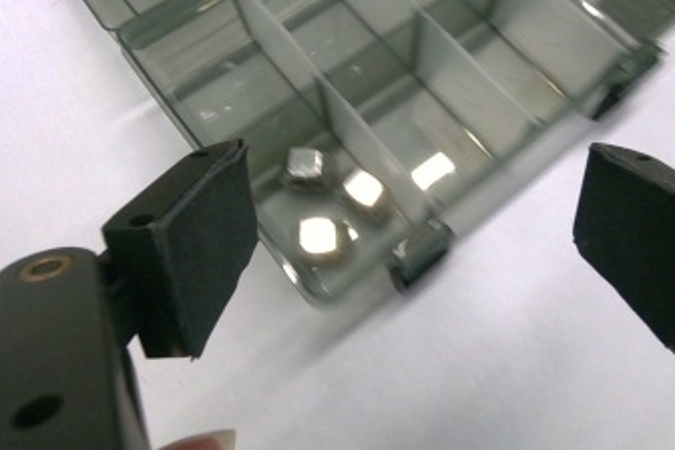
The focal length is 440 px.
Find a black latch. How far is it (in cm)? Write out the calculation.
Pixel: (420, 260)
Endpoints: (392, 278), (445, 225)
Size in pixels = sqrt((445 - 392)^2 + (278 - 225)^2) = 75 px
Real size ≈ 2.6 cm
Depth = focal length * real size / size in pixels = 440 * 2.6 / 75 = 15.3 cm
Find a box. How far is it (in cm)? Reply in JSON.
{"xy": [388, 79], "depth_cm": 19.7}
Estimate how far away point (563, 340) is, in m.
0.17
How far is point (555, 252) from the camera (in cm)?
18.3
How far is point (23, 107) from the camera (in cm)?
19.5
